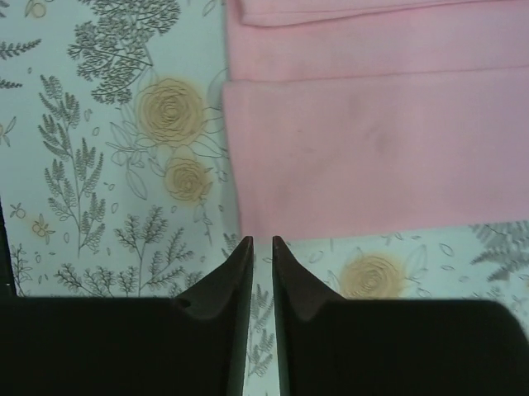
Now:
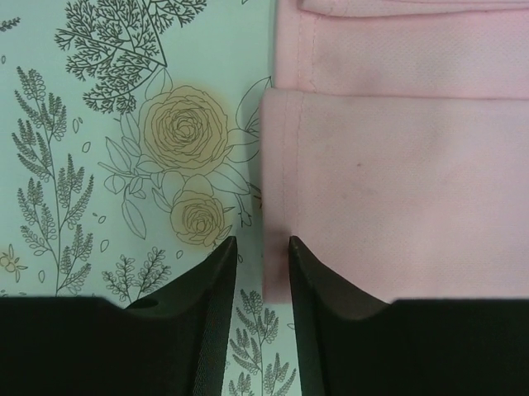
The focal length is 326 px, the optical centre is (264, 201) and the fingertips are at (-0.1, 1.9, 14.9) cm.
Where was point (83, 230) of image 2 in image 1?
[97, 197]
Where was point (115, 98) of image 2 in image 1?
[115, 92]
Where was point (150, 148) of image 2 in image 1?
[144, 127]
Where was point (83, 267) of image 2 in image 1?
[99, 227]
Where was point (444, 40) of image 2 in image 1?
[348, 36]
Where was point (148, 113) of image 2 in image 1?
[141, 101]
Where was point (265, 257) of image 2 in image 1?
[240, 207]
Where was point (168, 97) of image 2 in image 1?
[155, 88]
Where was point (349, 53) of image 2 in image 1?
[281, 51]
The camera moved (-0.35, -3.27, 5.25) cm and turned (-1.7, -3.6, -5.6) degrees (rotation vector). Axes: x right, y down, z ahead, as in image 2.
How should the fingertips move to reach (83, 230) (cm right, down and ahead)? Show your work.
Same point in image 1: (97, 197)
Lens distortion: small
Corrected for the turn = (97, 197) rotated by (1.7, 3.6, 5.6) degrees = (123, 173)
Parallax in y = 173 − 230 = -57 px
Pixels from centre = 173 − 201 = -28 px
Depth = (focal length × move down − pixels from centre × move ahead) / parallax = (326 × (-3.27) − (-28) × 5.25) / (-57) = (-1066.02 − (-147)) / (-57) = -919.02 / (-57) = 16.1 cm
Right of the camera = (x − centre x) × depth / focal length = (83 − 264) × 16.1 / 326 = -8.9 cm
Down from the camera = (y − centre y) × depth / focal length = (230 − 201) × 16.1 / 326 = 1.4 cm
From the fingertips = (right, down, depth) − fingertips = (-8.9, 1.4, 16.1) − (-0.1, 1.9, 14.9) = (-8.8, -0.5, 1.2) cm
If I closed now, would that point be between the fingertips? no
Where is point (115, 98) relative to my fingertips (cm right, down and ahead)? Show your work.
Same point in image 1: (115, 92)
Lens distortion: small
Corrected for the turn = (115, 92) rotated by (1.7, 3.6, 5.6) degrees = (149, 71)
Parallax in x = 149 − 115 = 34 px
Pixels from centre = 149 − 264 = -115 px
Depth = (focal length × move right − pixels from centre × move ahead) / parallax = (326 × (-0.35) − (-115) × 5.25) / 34 = (-114.1 − (-603.75)) / 34 = 489.65 / 34 = 14.4 cm
Right of the camera = (x − centre x) × depth / focal length = (115 − 264) × 14.4 / 326 = -6.6 cm
Down from the camera = (y − centre y) × depth / focal length = (98 − 201) × 14.4 / 326 = -4.5 cm
From the fingertips = (right, down, depth) − fingertips = (-6.6, -4.5, 14.4) − (-0.1, 1.9, 14.9) = (-6.5, -6.4, -0.5) cm
If I closed now, would that point be between the fingertips? no
